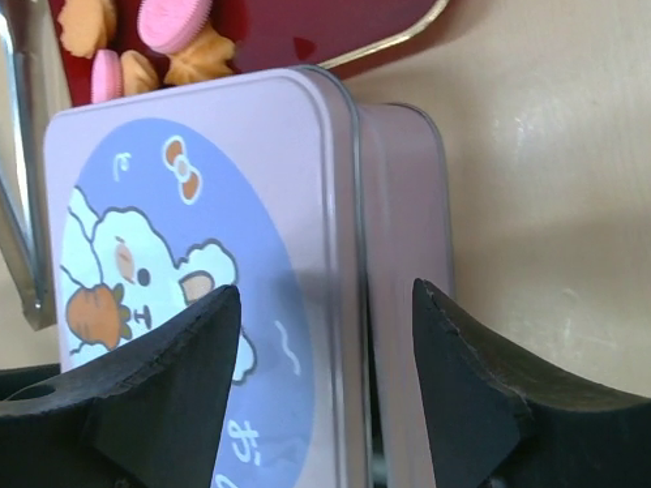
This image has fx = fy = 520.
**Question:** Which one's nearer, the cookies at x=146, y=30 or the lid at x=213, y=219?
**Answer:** the lid

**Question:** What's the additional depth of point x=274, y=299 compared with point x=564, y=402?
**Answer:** 99 mm

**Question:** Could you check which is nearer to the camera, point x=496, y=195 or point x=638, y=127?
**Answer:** point x=638, y=127

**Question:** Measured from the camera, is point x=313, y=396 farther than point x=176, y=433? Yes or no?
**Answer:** yes

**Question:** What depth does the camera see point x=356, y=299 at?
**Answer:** 150 mm

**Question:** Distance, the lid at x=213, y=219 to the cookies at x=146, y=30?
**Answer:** 124 mm

